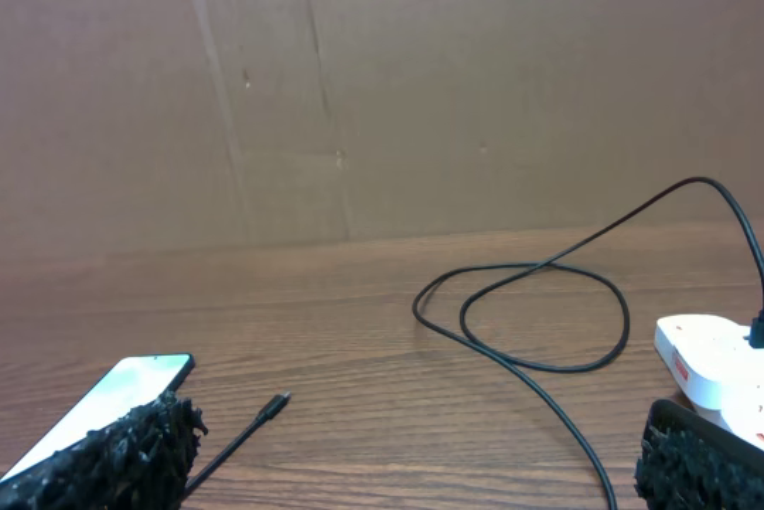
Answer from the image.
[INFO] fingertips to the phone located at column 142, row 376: 40.5cm
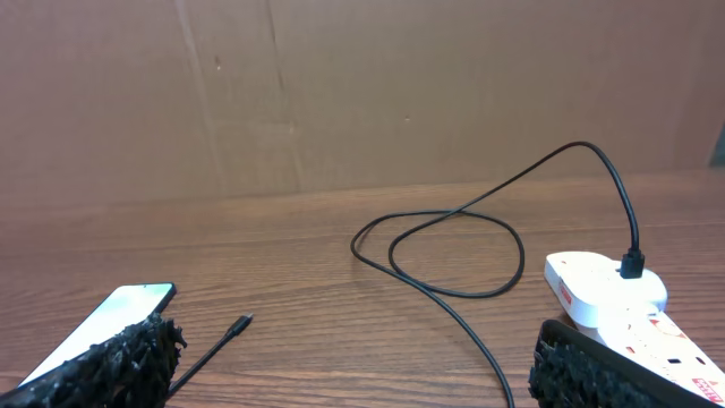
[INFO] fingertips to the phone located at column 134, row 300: 40.5cm
